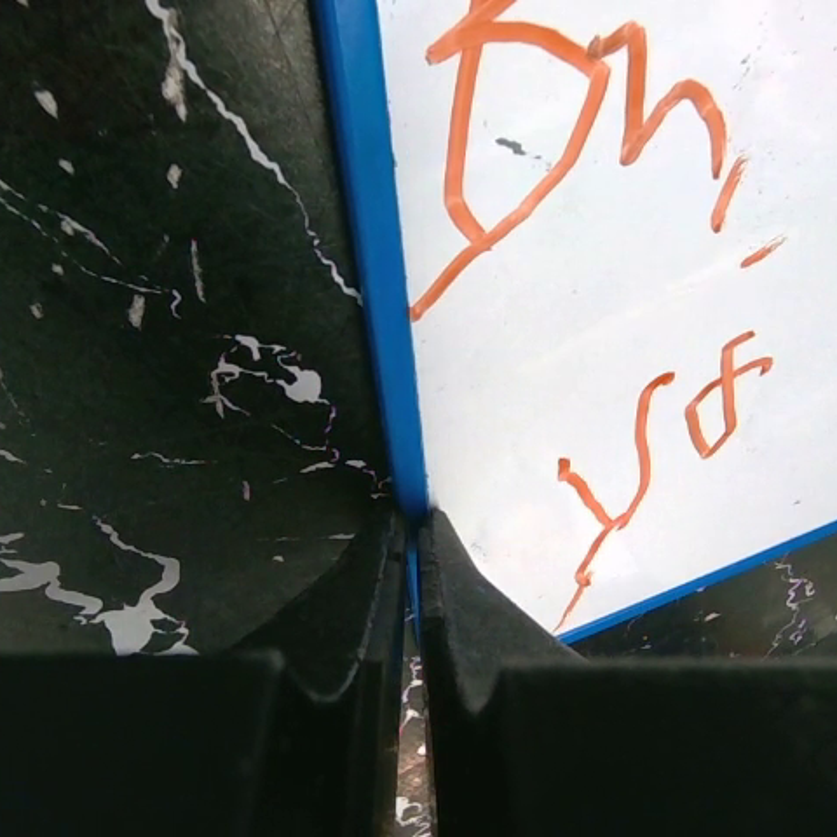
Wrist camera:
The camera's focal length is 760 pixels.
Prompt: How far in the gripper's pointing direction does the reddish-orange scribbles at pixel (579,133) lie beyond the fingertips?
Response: Estimated 1.4 centimetres.

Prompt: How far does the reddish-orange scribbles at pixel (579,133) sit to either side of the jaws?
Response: Probably 2.4 centimetres to the right.

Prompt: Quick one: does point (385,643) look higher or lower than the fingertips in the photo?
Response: Point (385,643) is lower in the photo.

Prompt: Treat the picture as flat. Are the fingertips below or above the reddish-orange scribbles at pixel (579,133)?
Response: In the picture, the fingertips are below the reddish-orange scribbles at pixel (579,133).

